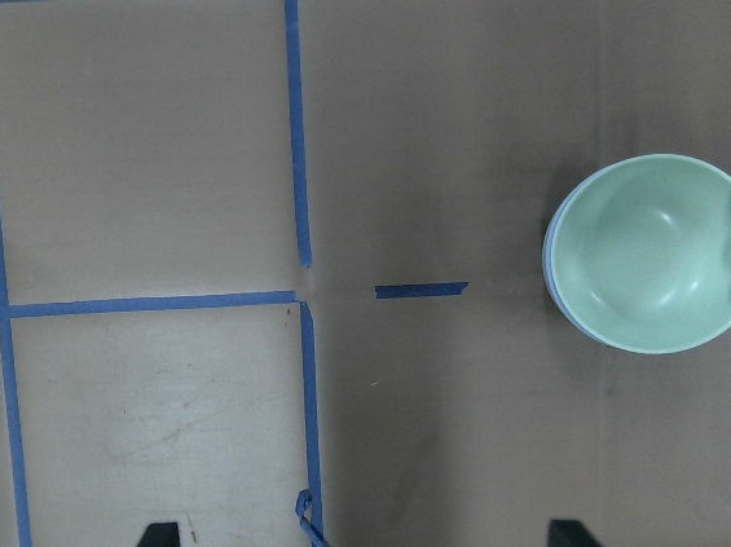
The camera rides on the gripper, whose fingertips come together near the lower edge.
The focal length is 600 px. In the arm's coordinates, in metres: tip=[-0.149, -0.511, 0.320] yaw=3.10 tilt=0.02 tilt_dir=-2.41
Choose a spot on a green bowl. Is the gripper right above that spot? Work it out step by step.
Green bowl: pixel (637, 242)
Spot straight below the gripper: (329, 347)
Error right in the picture: about 0.243 m
Error up in the picture: about 0.082 m
Picture right, in the arm's axes = (cos(yaw), sin(yaw)) = (cos(3.10), sin(3.10)) = (-0.999, 0.042)
Picture up, in the arm's axes = (-sin(yaw), cos(yaw)) = (-0.042, -0.999)
Move = error right * picture right + error up * picture up = 0.243 * (-0.999, 0.042) + 0.082 * (-0.042, -0.999) = (-0.246, -0.072) m
Goal = tip + move = (-0.149, -0.511) + (-0.246, -0.072) = (-0.395, -0.583) m
Length of the move = sqrt((-0.246)^2 + (-0.072)^2) = 0.256 m
Lined up (within 0.02 m)? 0.256 >= 0.02, so no
